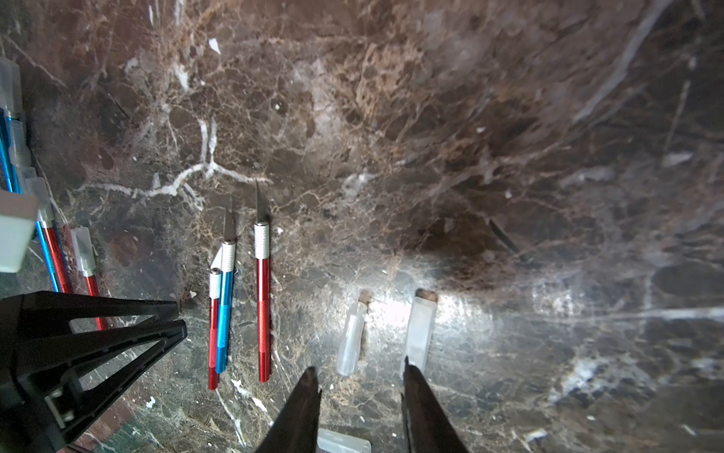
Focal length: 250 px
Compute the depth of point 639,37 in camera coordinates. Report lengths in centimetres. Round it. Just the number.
8
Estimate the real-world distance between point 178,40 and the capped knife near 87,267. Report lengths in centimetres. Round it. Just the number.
24
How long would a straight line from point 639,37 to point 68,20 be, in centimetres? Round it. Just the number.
31
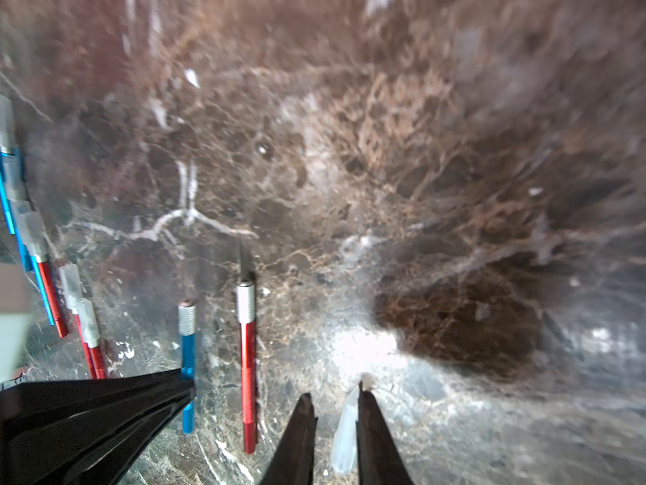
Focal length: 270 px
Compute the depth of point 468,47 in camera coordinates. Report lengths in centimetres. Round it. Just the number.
7
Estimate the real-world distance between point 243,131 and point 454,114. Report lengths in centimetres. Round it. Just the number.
8
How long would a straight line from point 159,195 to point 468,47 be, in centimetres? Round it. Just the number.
16
